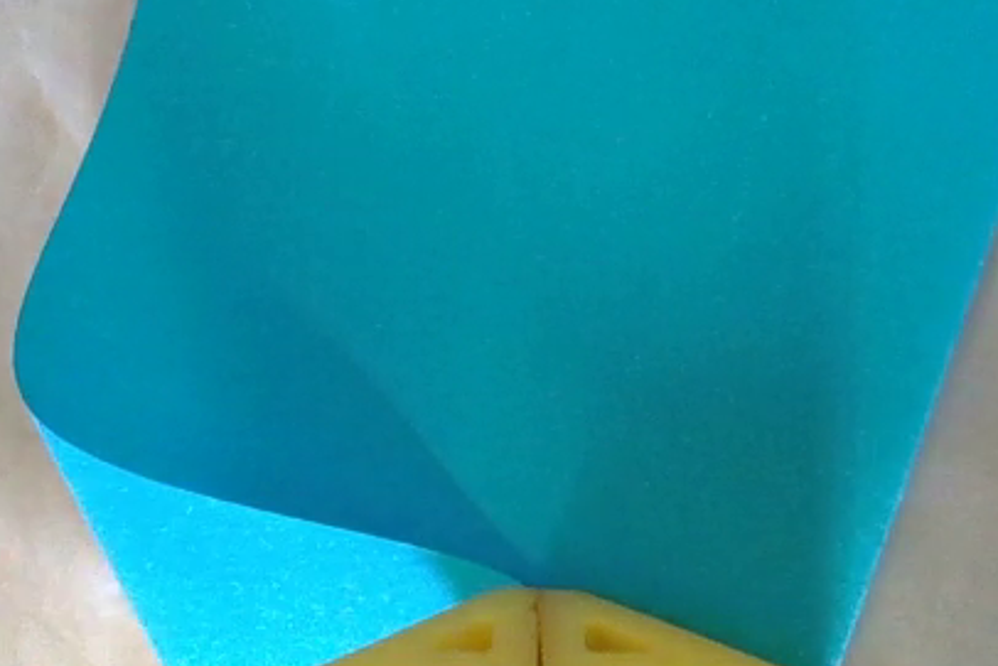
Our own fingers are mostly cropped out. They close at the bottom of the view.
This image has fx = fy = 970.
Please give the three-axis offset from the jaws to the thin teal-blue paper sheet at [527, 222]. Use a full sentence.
The arm brings its fingertips to the thin teal-blue paper sheet at [527, 222] by translating the gripper 0.001 m to the left, 0.038 m up and 0.013 m forward.

